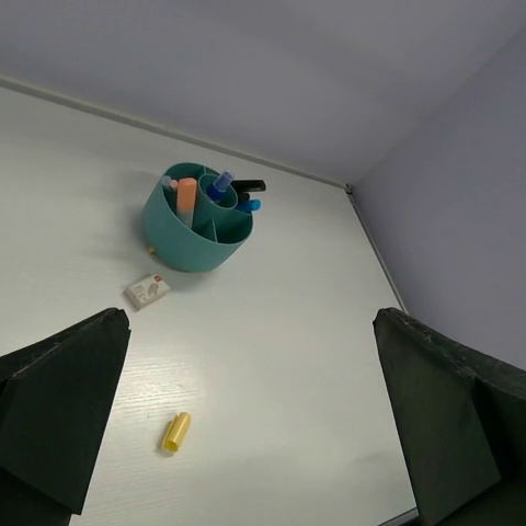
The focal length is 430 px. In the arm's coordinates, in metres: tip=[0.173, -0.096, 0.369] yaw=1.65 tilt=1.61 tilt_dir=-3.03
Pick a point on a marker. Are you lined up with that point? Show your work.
Marker: pixel (187, 185)
Where the gripper would land if lowered vertically: (31, 514)
Offset right in the image ≈ 0.037 m
Offset up in the image ≈ 0.342 m
Image right, in the arm's axes = (cos(yaw), sin(yaw)) = (cos(1.65), sin(1.65)) = (-0.079, 0.997)
Image up, in the arm's axes = (-sin(yaw), cos(yaw)) = (-0.997, -0.079)
Move = offset right × image right + offset up × image up = 0.037 × (-0.079, 0.997) + 0.342 × (-0.997, -0.079) = (-0.344, 0.010) m
Target = tip + move = (0.173, -0.096) + (-0.344, 0.010) = (-0.171, -0.086) m
Distance to move = √((-0.344)² + 0.010²) = 0.344 m
Lined up (within 0.02 m)? 0.344 ≥ 0.02, so no
